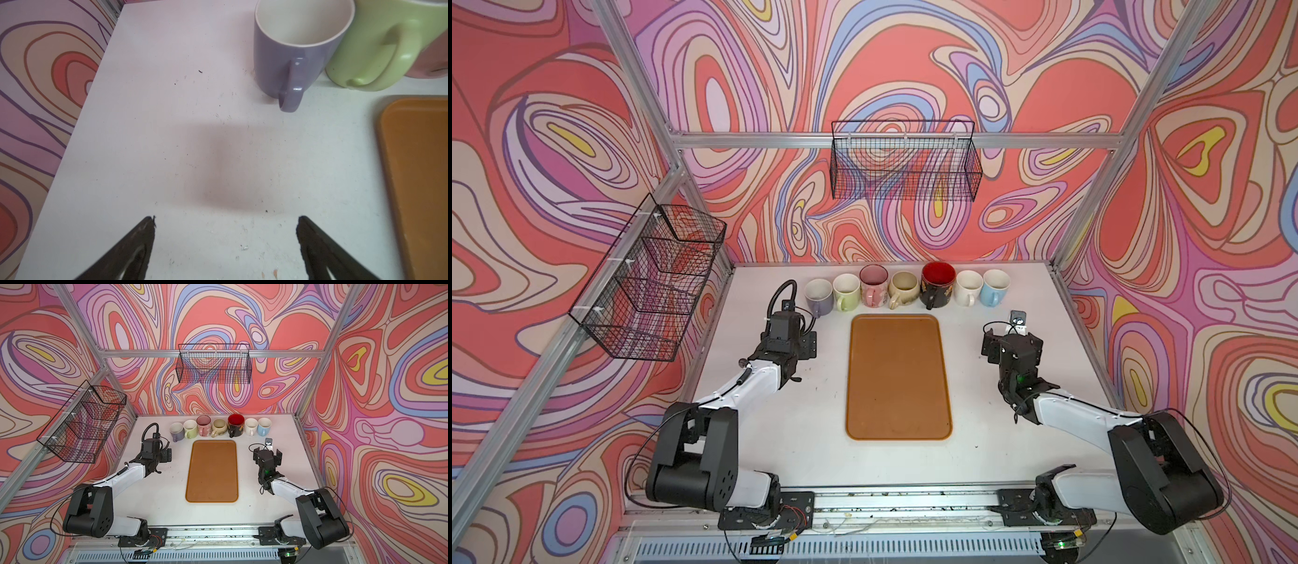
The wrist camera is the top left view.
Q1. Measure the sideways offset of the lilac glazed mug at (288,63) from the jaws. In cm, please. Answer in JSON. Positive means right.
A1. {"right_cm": 6.2}

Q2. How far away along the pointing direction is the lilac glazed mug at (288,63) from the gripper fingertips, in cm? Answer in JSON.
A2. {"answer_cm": 10.0}

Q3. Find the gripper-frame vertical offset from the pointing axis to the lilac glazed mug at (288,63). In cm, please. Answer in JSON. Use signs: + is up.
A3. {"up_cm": 8.0}

